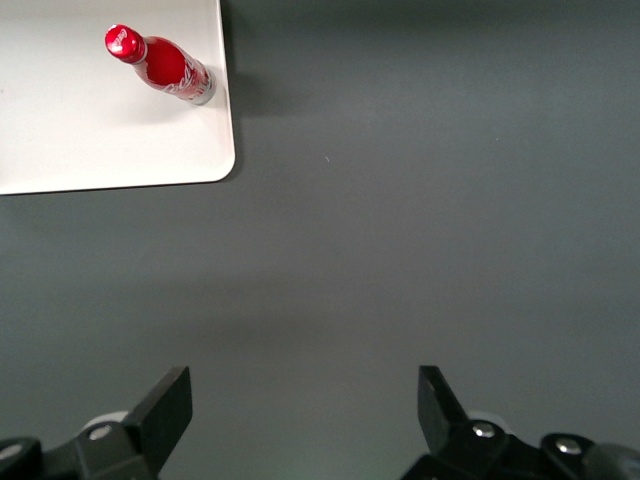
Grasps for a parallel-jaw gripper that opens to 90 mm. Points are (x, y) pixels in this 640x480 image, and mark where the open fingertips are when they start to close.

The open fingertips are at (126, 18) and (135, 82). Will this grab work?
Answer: Yes

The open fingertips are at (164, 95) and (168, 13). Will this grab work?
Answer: No

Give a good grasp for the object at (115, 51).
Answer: [[141, 91], [147, 11]]

